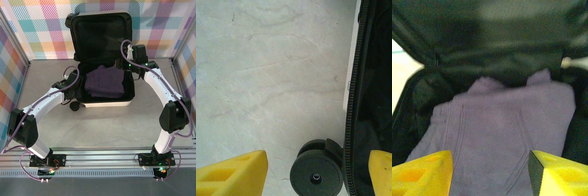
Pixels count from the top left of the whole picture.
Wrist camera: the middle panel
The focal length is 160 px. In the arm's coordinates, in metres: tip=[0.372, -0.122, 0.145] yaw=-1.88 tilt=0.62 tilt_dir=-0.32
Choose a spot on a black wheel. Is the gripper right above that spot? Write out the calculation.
Black wheel: at (316, 174)
Going straight down, the gripper lands at: (317, 141)
Error right in the image ≈ 0.000 m
Error up in the image ≈ -0.032 m
Image right, in the arm's axes = (cos(yaw), sin(yaw)) = (cos(-1.88), sin(-1.88)) = (-0.304, -0.953)
Image up, in the arm's axes = (-sin(yaw), cos(yaw)) = (0.953, -0.304)
Move = error right × image right + error up × image up = 0.000 × (-0.304, -0.953) + (-0.032) × (0.953, -0.304) = (-0.030, 0.010) m
Goal = tip + move = (0.372, -0.122) + (-0.030, 0.010) = (0.342, -0.112) m
Length of the move = √((-0.030)² + 0.010²) = 0.032 m
Lined up (within 0.02 m)? 0.032 ≥ 0.02, so no
